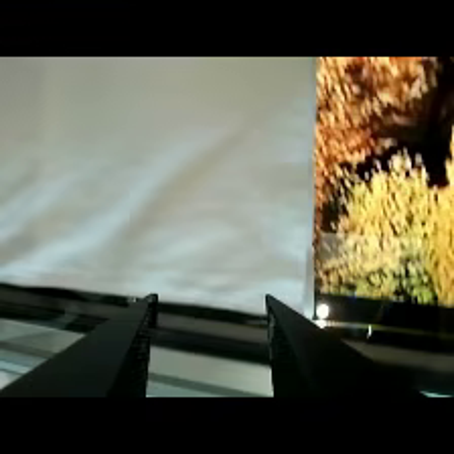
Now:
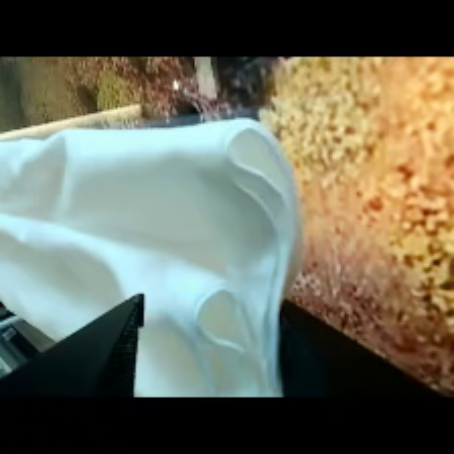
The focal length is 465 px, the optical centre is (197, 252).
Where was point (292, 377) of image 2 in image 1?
on the gripper
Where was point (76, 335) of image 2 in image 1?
on the gripper
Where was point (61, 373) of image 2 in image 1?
on the gripper
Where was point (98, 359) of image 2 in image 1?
on the gripper
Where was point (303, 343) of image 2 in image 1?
on the gripper
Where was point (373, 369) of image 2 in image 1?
on the gripper
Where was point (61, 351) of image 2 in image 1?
on the gripper
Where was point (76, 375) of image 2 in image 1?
on the gripper
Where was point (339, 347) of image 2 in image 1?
on the gripper
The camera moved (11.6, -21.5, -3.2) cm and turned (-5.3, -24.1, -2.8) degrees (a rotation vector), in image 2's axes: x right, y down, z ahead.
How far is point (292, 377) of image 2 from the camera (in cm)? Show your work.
Match in image 1: it moves with the camera, so can't triangulate
Depth by eye ≈ 14.6 cm
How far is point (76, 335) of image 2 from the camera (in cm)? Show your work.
Match in image 1: it moves with the camera, so can't triangulate
Depth by eye ≈ 13.0 cm
